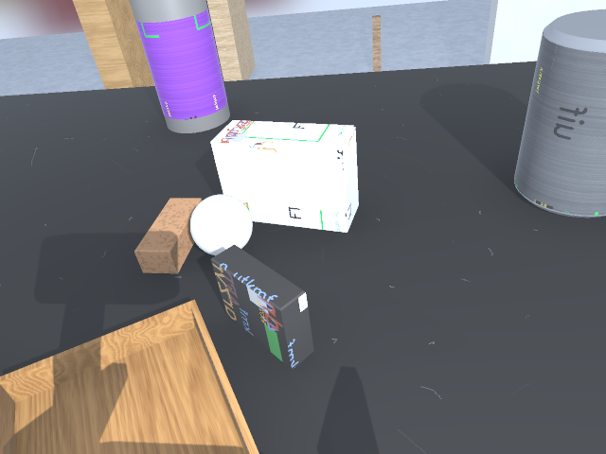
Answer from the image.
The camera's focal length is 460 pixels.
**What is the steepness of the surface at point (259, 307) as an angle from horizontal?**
90 degrees

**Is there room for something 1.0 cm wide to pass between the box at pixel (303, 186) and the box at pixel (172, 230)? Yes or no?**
Yes

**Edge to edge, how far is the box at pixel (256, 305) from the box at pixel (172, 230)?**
5.4 cm

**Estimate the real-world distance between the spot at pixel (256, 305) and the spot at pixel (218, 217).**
7.9 cm

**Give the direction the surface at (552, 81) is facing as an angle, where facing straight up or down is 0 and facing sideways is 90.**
90 degrees

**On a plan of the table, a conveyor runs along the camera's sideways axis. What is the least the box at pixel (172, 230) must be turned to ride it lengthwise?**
81 degrees

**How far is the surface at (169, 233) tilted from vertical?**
90 degrees

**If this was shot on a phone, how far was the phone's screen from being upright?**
36 degrees

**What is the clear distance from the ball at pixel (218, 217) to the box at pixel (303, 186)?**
1.2 cm

